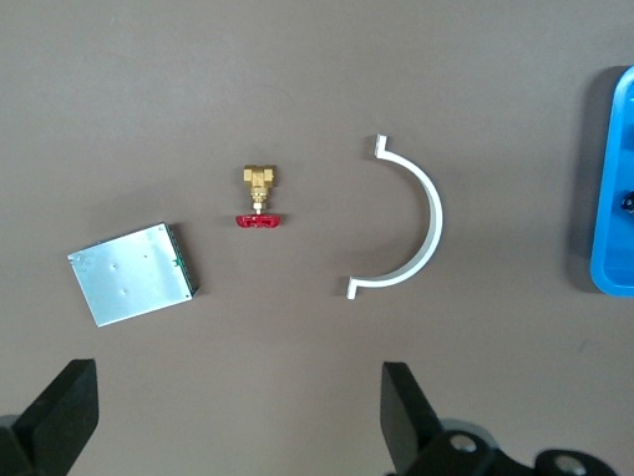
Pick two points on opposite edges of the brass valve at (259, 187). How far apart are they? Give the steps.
Real size ≈ 5.5 cm
Opposite edges: (259, 166), (259, 213)
Apparent size = 213 − 166 = 47 px
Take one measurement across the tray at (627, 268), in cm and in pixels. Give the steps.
Real size ≈ 25.1 cm
Opposite edges: (627, 71), (627, 295)
Apparent size = 295 − 71 = 224 px
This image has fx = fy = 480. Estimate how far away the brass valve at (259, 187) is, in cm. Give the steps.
Distance = focal length × real size / apparent size = 480 × 5.5 / 47 = 56.2 cm
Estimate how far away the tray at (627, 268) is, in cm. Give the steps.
Distance = focal length × real size / apparent size = 480 × 25.1 / 224 = 53.8 cm
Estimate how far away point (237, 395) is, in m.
0.64
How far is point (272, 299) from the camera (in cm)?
61.4
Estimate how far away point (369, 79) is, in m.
0.56
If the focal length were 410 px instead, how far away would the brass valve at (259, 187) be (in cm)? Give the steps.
Distance = focal length × real size / apparent size = 410 × 5.5 / 47 = 48.0 cm
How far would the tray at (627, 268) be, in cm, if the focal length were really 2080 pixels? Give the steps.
Distance = focal length × real size / apparent size = 2080 × 25.1 / 224 = 233.1 cm
